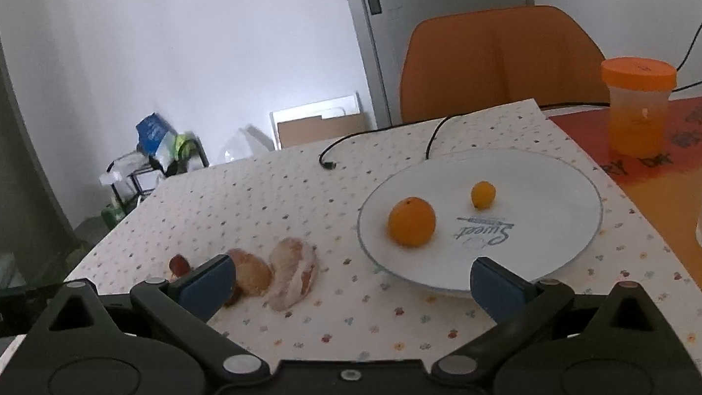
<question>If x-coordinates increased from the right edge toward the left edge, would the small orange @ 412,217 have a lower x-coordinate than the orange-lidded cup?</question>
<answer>no</answer>
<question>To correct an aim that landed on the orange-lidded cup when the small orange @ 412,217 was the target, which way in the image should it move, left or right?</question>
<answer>left</answer>
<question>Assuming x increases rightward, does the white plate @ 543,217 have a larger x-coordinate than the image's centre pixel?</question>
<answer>yes</answer>
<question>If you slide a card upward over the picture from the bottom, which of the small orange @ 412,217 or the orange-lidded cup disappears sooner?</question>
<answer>the small orange</answer>
